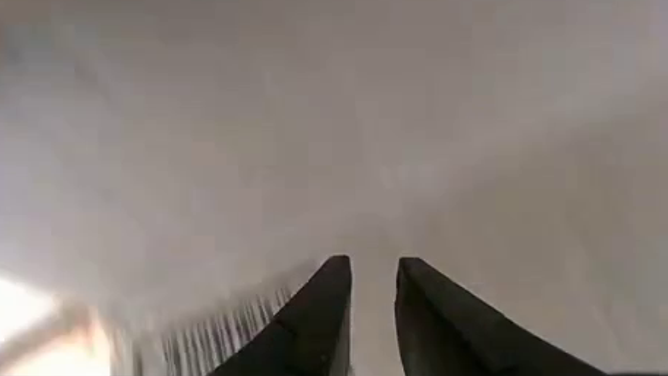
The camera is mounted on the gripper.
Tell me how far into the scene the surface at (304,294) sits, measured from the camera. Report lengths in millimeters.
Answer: about 83 mm
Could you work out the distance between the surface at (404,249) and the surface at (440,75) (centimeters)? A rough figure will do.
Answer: about 8 cm
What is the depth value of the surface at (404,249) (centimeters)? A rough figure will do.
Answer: about 18 cm
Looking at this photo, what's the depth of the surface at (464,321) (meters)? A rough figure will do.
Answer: about 0.07 m
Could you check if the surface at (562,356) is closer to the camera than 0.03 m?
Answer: nope
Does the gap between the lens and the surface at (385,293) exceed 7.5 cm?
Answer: yep
